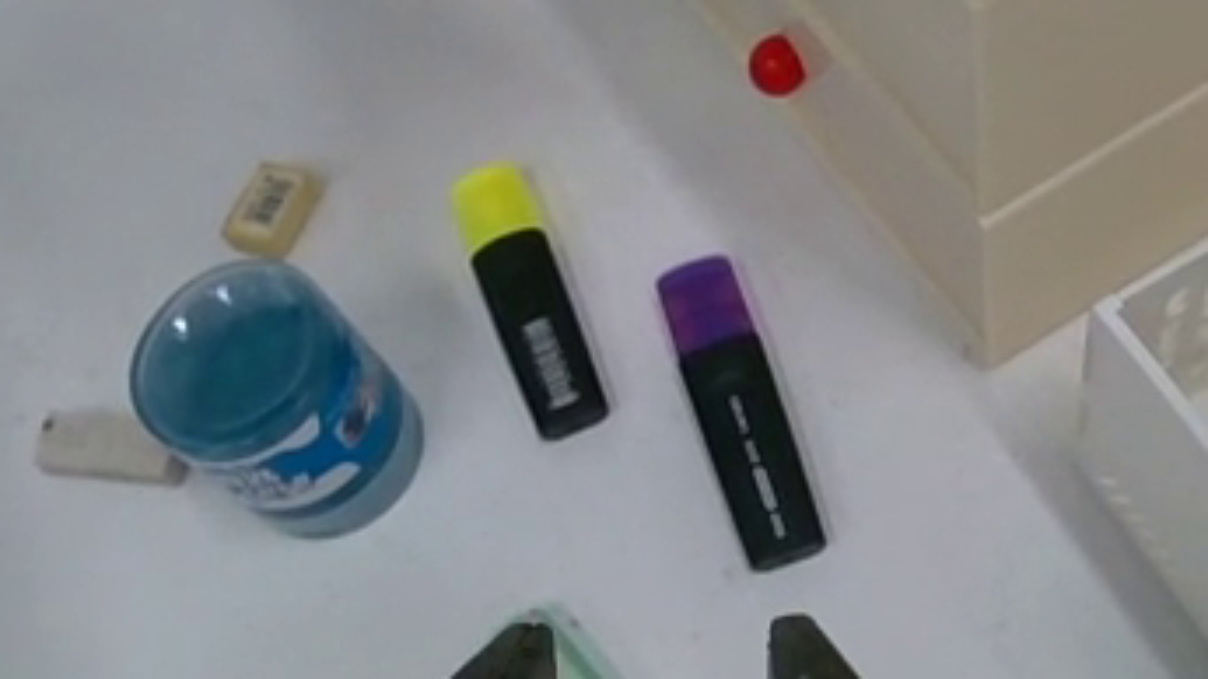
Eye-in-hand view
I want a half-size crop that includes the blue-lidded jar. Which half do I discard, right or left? right
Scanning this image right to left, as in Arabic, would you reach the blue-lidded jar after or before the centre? after
